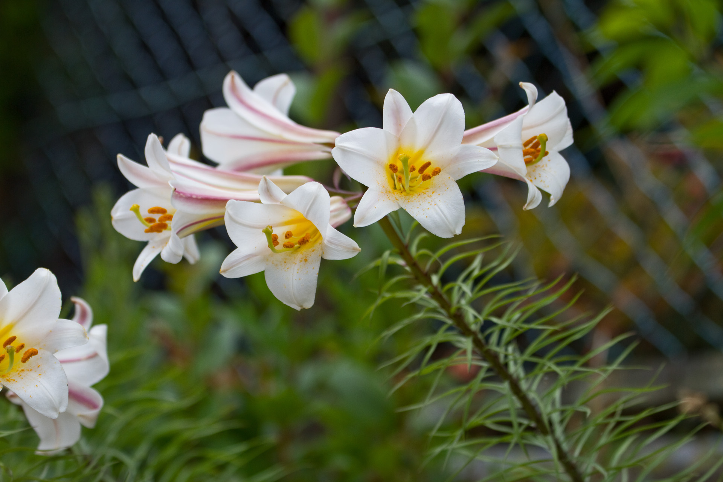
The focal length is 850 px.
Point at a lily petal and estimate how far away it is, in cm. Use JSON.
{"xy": [365, 154], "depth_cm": 55.8}
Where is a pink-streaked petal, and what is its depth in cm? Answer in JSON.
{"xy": [251, 144], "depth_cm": 68.2}
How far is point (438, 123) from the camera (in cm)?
55.9
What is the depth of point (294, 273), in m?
0.57
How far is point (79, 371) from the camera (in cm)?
61.1
